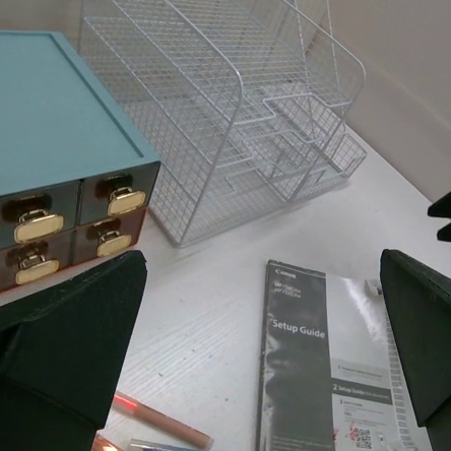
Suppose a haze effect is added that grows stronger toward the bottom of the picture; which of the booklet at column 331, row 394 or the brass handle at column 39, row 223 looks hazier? the booklet
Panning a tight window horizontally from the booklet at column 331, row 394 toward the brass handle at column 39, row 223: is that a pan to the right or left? left
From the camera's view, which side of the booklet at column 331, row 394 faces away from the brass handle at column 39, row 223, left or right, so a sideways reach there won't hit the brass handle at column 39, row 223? right
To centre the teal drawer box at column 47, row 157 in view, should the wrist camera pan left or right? left
